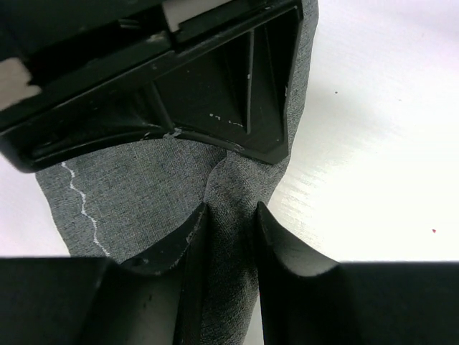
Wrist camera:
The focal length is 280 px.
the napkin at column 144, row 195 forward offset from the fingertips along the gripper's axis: 0.021 m
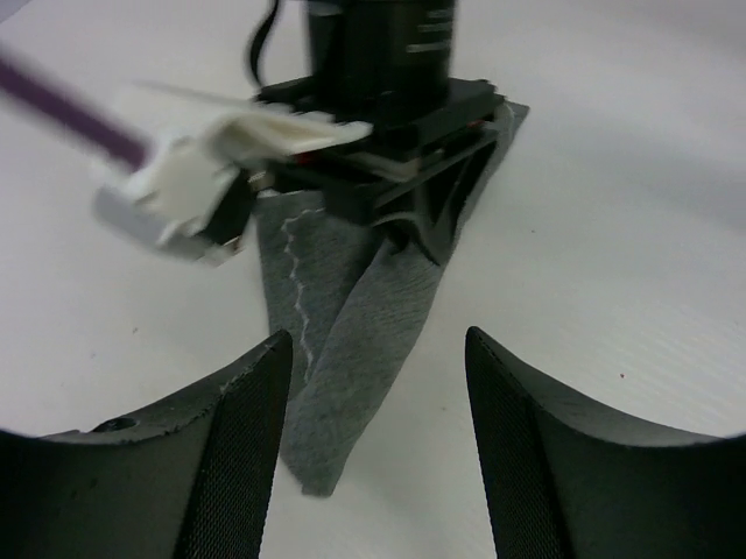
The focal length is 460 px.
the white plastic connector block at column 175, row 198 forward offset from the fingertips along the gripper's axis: 0.009 m
